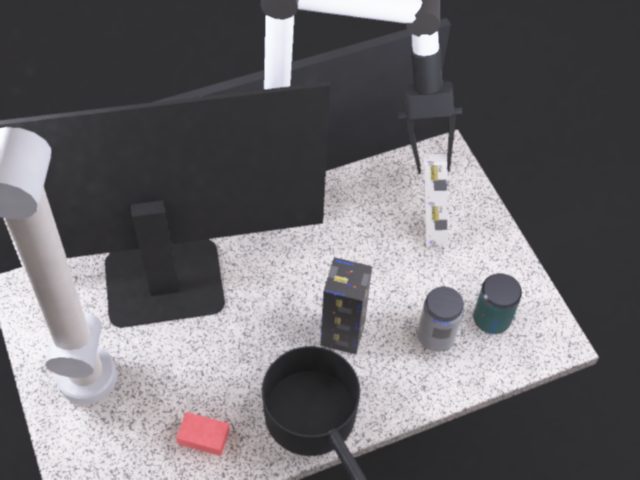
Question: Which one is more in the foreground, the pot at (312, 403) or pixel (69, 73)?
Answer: The pot at (312, 403).

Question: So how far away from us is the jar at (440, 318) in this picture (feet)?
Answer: Roughly 5.7 ft.

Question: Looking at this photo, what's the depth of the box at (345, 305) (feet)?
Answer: Roughly 5.6 ft.

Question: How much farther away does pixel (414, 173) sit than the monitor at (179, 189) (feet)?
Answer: Roughly 1.3 ft.

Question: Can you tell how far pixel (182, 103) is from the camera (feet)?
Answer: Roughly 4.9 ft.

